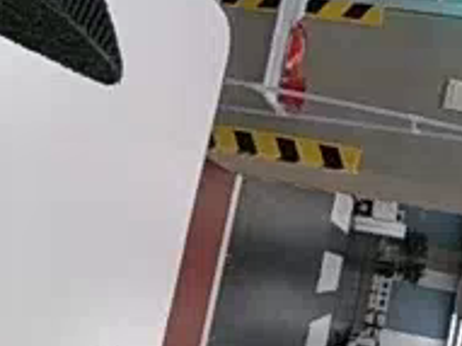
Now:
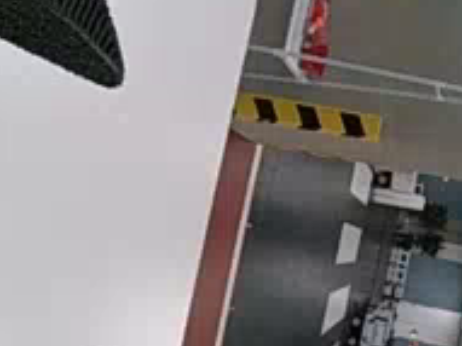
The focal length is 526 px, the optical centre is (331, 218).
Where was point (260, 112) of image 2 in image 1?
[239, 144]
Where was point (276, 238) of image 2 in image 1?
[257, 268]
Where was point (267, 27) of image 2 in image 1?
[245, 62]
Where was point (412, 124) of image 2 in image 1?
[389, 157]
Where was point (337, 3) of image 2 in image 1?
[314, 39]
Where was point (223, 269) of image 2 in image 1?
[202, 300]
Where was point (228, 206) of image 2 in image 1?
[208, 237]
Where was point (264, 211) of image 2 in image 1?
[245, 241]
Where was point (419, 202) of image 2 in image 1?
[400, 229]
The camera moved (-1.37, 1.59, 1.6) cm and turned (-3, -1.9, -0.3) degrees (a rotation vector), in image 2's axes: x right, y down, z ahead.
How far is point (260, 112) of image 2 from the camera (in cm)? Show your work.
Same point in image 1: (239, 144)
Lens distortion: small
Corrected for the turn = (239, 144) rotated by (3, 1.9, 0.3) degrees = (257, 116)
Shift in y = 116 - 112 = 4 px, too small to triangulate
Estimated depth ≈ 222.7 cm
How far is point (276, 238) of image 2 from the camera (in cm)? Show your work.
Same point in image 1: (257, 268)
Lens distortion: small
Corrected for the turn = (257, 268) rotated by (3, 1.9, 0.3) degrees = (275, 240)
Shift in y = 240 - 238 = 2 px, too small to triangulate
Estimated depth ≈ 415.3 cm
